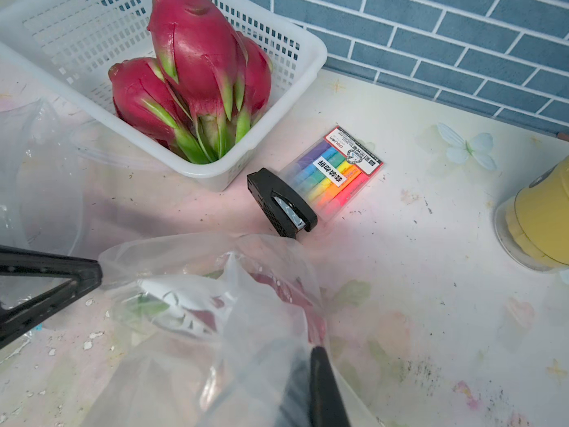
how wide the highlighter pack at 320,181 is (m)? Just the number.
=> 0.100
